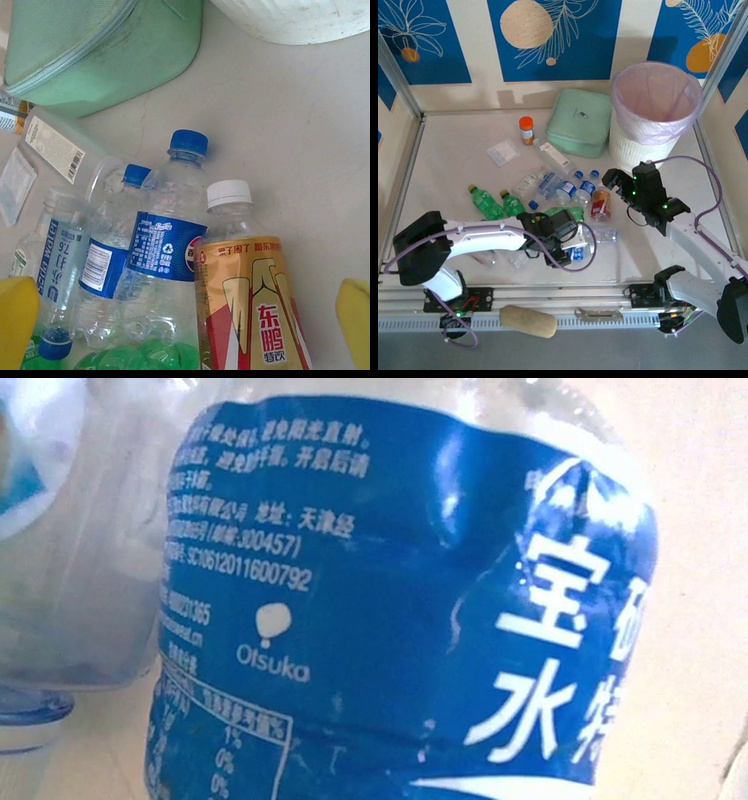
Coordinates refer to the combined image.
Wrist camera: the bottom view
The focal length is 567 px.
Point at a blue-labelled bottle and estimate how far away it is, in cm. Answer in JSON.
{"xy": [388, 668], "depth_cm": 5.4}
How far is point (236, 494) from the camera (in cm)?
6.0
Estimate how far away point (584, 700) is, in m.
0.061
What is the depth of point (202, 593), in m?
0.062
